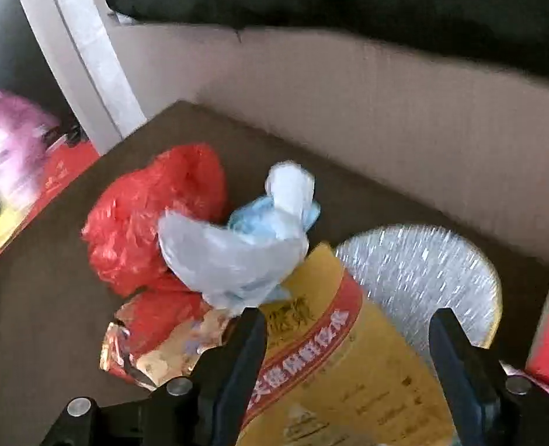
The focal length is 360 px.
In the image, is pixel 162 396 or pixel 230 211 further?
pixel 230 211

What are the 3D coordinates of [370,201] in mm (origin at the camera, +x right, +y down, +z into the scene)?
(64, -14, 233)

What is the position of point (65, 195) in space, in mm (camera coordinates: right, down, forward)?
(-248, -30, 369)

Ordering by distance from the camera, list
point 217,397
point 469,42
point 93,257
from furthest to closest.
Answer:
point 93,257, point 469,42, point 217,397

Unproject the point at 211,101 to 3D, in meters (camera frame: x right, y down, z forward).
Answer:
(-0.076, -0.138, 0.394)

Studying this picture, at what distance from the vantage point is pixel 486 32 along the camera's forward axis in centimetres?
10.8

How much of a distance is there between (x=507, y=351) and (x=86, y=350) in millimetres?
264

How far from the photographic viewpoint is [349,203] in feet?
0.778

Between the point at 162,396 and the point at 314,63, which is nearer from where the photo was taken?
the point at 162,396

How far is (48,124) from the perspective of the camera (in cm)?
181.0

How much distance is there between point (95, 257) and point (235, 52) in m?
0.198

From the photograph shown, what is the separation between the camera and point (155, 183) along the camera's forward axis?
0.712ft

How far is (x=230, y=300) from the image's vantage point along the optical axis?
16.8 cm

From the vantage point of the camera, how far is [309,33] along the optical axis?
20.2cm

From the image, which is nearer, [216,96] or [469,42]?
[469,42]

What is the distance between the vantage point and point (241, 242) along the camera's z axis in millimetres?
166

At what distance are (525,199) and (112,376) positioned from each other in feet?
0.869

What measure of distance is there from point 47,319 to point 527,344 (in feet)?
1.120

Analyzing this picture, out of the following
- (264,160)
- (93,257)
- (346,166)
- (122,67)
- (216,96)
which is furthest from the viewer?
(122,67)

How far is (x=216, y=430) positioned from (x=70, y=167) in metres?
1.831

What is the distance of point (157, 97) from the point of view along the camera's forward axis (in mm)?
574

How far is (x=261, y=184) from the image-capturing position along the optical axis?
0.274 metres

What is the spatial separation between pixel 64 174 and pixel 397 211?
175.6cm
